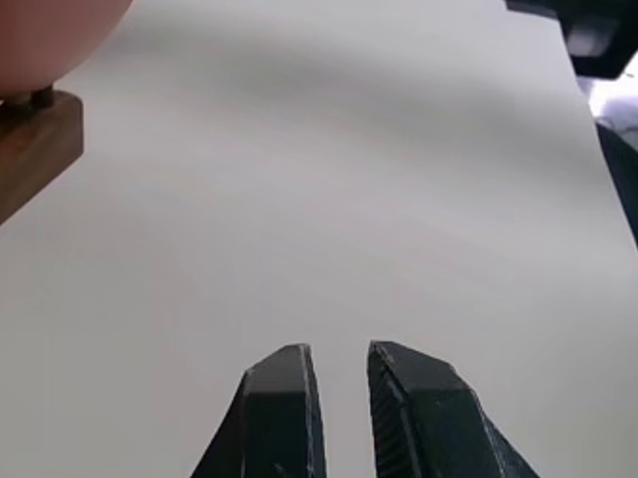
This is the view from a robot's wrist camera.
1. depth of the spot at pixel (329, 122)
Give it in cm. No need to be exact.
34 centimeters.
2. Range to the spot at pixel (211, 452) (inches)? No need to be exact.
3 inches.
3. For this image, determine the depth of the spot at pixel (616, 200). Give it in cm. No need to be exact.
33 centimeters.
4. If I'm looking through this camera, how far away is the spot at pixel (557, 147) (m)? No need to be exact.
0.37 meters.
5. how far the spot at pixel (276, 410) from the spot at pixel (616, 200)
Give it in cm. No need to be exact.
28 centimeters.
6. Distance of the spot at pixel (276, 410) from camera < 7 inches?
Yes.
